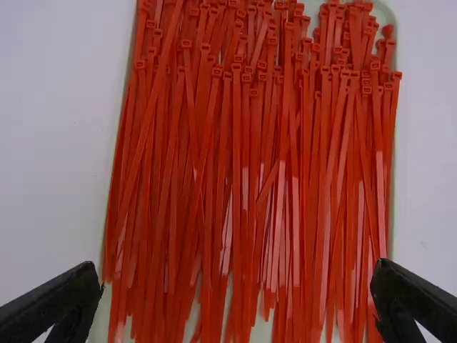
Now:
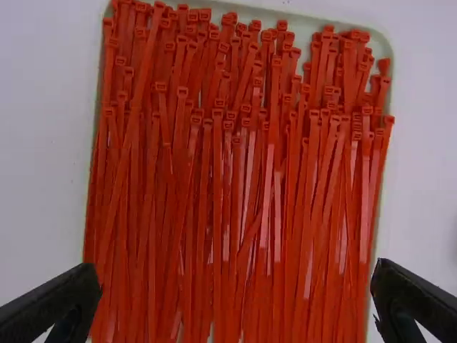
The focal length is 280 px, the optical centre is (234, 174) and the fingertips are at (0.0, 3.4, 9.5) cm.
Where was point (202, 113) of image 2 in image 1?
[222, 67]
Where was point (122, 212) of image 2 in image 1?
[147, 161]
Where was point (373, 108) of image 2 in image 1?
[380, 65]
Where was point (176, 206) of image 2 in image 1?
[197, 155]
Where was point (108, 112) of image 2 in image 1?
[139, 64]
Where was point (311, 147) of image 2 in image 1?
[324, 100]
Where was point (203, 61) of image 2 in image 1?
[223, 25]
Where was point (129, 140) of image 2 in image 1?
[156, 92]
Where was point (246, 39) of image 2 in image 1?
[261, 8]
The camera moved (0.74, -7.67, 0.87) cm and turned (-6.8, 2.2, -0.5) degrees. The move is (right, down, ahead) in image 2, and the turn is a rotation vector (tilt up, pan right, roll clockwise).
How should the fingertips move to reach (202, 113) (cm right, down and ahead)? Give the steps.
Match in image 1: (222, 67)
Lens distortion: small
Corrected for the turn = (222, 67) rotated by (6.8, -2.2, 0.5) degrees = (211, 26)
Disparity in y = 26 - 113 = -87 px
Pixels from centre = 26 - 174 = -148 px
Depth = (focal length * move down - pixels from centre * move ahead) / disparity = (280 * (-7.67) - (-148) * 0.87) / (-87) = (-2147.6 - (-128.76)) / (-87) = -2018.84 / (-87) = 23.2 cm
Right of the camera = (x - centre x) * depth / focal length = (202 - 234) * 23.2 / 280 = -2.7 cm
Down from the camera = (y - centre y) * depth / focal length = (113 - 174) * 23.2 / 280 = -5.1 cm
Offset = (right, down, depth) - fingertips = (-2.7, -5.1, 23.2) - (0.0, 3.4, 9.5) = (-2.7, -8.5, 13.7) cm
Between the fingers? no
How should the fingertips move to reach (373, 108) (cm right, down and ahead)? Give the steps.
Match in image 1: (380, 65)
Lens distortion: small
Corrected for the turn = (380, 65) rotated by (6.8, -2.2, 0.5) degrees = (375, 29)
Disparity in y = 29 - 108 = -79 px
Pixels from centre = 29 - 174 = -145 px
Depth = (focal length * move down - pixels from centre * move ahead) / disparity = (280 * (-7.67) - (-145) * 0.87) / (-79) = (-2147.6 - (-126.15)) / (-79) = -2021.45 / (-79) = 25.6 cm
Right of the camera = (x - centre x) * depth / focal length = (373 - 234) * 25.6 / 280 = 12.7 cm
Down from the camera = (y - centre y) * depth / focal length = (108 - 174) * 25.6 / 280 = -6.0 cm
Offset = (right, down, depth) - fingertips = (12.7, -6.0, 25.6) - (0.0, 3.4, 9.5) = (12.7, -9.4, 16.1) cm
Between the fingers? no
